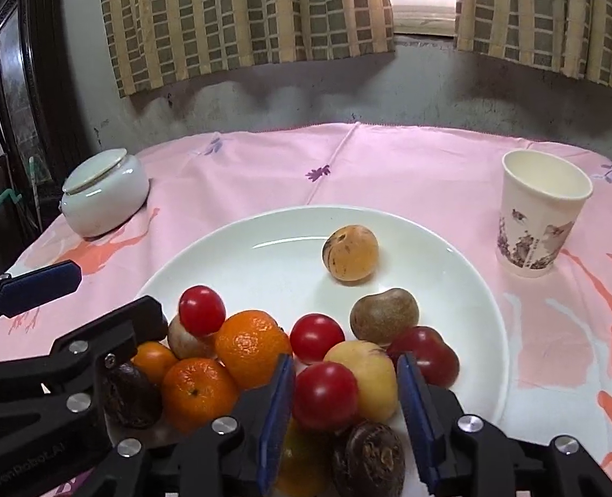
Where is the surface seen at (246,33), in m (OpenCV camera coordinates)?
(-0.172, -0.561, 0.722)

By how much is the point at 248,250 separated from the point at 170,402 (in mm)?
151

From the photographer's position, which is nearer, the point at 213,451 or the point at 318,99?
the point at 213,451

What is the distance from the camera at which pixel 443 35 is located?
67.0cm

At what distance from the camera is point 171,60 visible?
0.859 m

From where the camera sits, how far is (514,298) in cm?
20.5

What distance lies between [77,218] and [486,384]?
47.9 cm

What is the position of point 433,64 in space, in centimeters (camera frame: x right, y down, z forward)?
(31.4, -49.5, 73.1)

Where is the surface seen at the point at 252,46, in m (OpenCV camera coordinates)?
(-0.156, -0.535, 0.753)

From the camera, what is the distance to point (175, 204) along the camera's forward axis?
394mm

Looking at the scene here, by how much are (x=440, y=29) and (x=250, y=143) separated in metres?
0.604

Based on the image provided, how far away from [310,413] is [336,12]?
812 mm

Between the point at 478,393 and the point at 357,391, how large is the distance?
0.242 ft

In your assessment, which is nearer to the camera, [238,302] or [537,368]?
[537,368]

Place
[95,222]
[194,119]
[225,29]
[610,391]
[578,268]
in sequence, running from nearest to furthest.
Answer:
1. [610,391]
2. [578,268]
3. [95,222]
4. [225,29]
5. [194,119]

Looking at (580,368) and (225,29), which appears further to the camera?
(225,29)

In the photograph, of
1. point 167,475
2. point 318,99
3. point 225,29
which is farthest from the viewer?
point 318,99

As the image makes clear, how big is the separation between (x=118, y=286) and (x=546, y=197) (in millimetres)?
375

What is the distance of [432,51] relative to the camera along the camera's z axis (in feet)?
2.321

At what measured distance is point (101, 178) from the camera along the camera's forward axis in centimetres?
36.9

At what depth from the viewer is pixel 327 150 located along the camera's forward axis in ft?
1.382

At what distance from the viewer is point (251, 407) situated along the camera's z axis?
0.293 feet

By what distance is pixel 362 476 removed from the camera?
0.353ft
